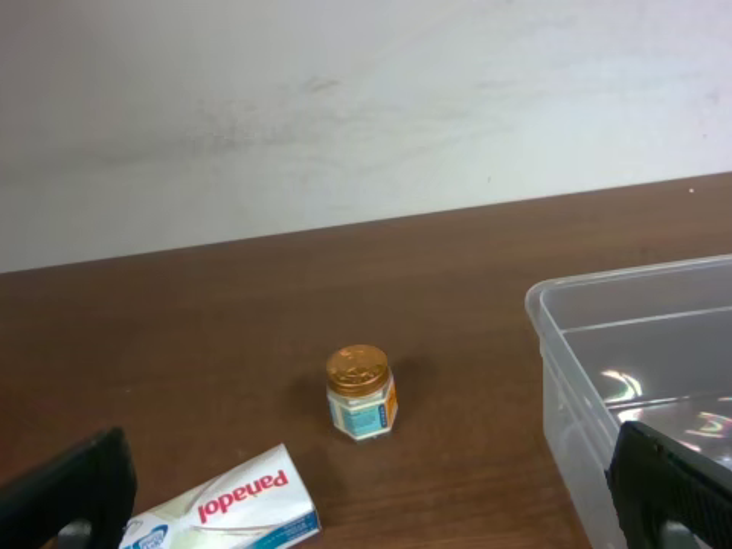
1. How much is the width of the jar at <363, 404> in inches? Return JSON.
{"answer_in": 1.7}
2. Estimate the physical length of the jar at <363, 404> from the picture. [inches] Return JSON.
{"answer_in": 2.4}
